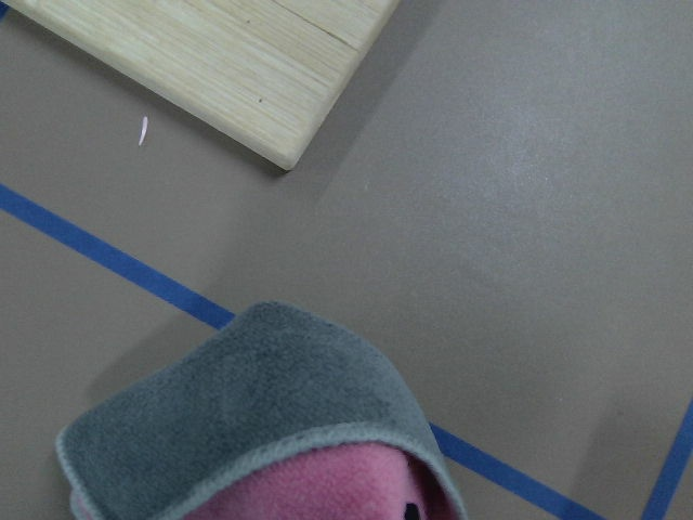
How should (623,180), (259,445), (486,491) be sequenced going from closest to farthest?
(259,445) → (486,491) → (623,180)

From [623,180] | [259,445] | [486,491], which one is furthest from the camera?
[623,180]

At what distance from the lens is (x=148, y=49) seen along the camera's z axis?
0.232 meters

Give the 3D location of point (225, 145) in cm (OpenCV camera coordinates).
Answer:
(-5.9, -5.5, 24.4)

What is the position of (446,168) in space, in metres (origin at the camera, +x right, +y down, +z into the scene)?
(0.049, -0.045, 0.248)

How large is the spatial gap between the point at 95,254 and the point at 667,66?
30.4 cm

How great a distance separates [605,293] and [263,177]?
176 millimetres

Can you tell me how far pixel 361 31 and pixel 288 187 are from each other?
8.2cm

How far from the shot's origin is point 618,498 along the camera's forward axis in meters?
0.233

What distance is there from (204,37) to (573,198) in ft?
0.640

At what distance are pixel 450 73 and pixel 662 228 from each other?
0.132 metres

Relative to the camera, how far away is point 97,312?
0.231 metres

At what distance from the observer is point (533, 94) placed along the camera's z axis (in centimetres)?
25.6

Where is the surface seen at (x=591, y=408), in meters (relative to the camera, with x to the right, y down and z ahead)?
(0.116, 0.071, 0.237)

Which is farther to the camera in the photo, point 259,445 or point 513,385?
point 513,385

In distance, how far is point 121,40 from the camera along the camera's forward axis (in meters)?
0.232

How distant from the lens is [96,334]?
0.753 ft

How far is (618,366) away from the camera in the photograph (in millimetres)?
241

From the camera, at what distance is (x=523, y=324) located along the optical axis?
0.241 m

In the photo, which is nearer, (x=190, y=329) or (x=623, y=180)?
(x=190, y=329)

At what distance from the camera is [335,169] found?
24.5 cm

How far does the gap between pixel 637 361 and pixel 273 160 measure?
0.200 m

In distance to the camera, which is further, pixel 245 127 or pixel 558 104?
pixel 558 104
